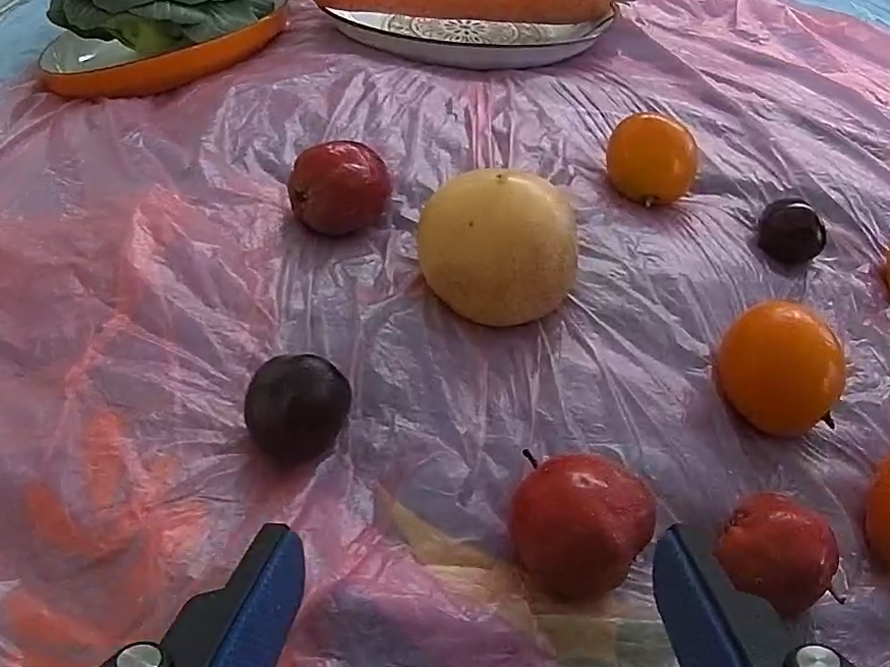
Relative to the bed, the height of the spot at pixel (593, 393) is 0 mm.
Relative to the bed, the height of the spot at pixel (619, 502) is 18 mm.
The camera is 137 mm above the bed.
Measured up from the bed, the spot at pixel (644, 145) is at 21 mm.
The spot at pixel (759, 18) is 21 mm above the bed.
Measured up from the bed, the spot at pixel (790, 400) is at 15 mm.
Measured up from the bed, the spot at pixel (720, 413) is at 0 mm.
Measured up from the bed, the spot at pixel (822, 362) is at 24 mm.
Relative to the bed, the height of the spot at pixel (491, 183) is 31 mm.
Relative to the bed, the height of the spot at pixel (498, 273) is 16 mm.
